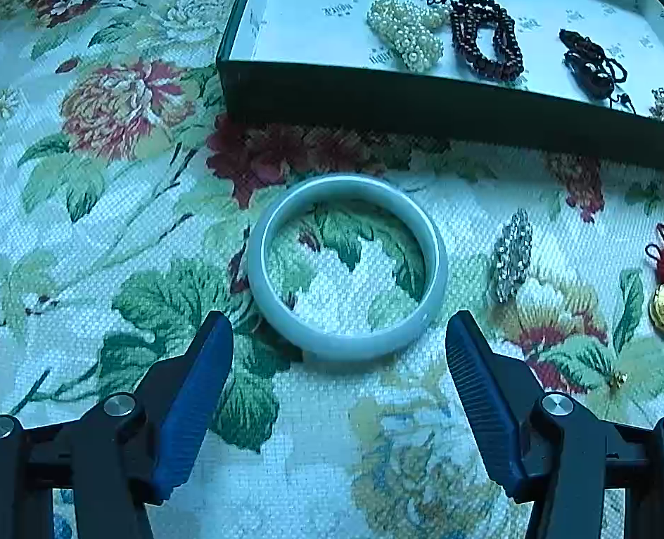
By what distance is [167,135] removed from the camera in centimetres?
17.4

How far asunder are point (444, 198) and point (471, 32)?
0.109 metres

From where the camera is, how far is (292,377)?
0.138 m

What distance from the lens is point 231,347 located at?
12.4 centimetres

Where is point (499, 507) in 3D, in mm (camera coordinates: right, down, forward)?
(55, 82, 123)

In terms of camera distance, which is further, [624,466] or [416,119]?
[416,119]

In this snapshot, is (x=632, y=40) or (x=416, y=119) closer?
(x=416, y=119)

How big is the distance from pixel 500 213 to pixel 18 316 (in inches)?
7.83

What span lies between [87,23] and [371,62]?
0.182 meters

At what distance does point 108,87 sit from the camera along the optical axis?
18.3cm

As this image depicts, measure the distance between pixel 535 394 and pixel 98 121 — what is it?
0.670ft

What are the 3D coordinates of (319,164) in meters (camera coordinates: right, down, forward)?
(-0.005, -0.043, 0.173)

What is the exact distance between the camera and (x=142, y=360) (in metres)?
0.136

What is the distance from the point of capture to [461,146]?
0.600 ft

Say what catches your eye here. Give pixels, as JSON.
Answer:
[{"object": "jade bangle", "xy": [346, 288]}]

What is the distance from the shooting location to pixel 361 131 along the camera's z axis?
18.2 cm

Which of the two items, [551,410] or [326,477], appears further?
[326,477]

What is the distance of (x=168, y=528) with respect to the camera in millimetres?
114
